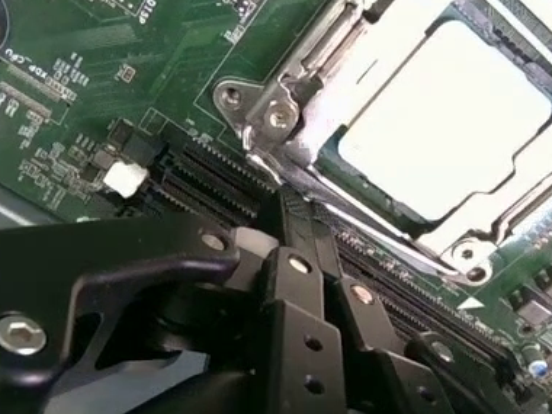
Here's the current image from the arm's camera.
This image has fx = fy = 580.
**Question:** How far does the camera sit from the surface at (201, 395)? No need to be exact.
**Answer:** 0.08m or so.

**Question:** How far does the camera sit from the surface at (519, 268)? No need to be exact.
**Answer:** 0.18m or so.

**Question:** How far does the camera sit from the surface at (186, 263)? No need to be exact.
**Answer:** 0.10m or so.

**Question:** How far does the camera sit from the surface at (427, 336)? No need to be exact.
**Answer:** 0.12m or so.

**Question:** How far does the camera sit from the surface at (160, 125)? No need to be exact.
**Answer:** 0.16m or so.

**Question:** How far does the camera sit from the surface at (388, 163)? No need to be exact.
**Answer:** 0.15m or so.

